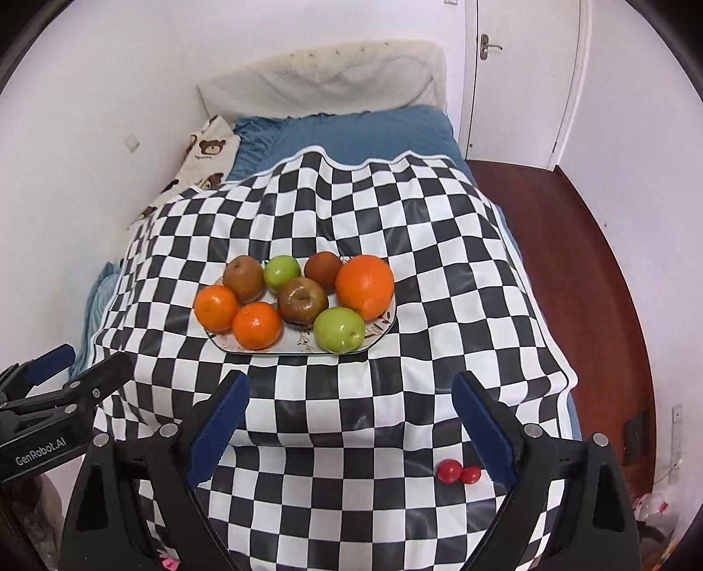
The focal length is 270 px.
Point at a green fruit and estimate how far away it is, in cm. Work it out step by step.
Location: (338, 330)
Endpoints: (313, 330), (364, 330)
Span in pixels = 364 - 313 = 51 px
Actual span ≈ 5.9 cm
Distance from the camera = focal length * actual span / span in pixels = 270 * 5.9 / 51 = 31.2 cm
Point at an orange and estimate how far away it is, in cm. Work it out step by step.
Location: (364, 284)
Endpoints: (340, 268), (390, 300)
Span in pixels = sqrt((390 - 340)^2 + (300 - 268)^2) = 59 px
Actual span ≈ 7.4 cm
Distance from the camera = focal length * actual span / span in pixels = 270 * 7.4 / 59 = 33.9 cm
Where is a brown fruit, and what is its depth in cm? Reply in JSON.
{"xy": [242, 276], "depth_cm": 35.3}
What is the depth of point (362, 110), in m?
1.367
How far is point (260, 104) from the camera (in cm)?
134.6
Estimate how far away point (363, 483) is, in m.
0.281
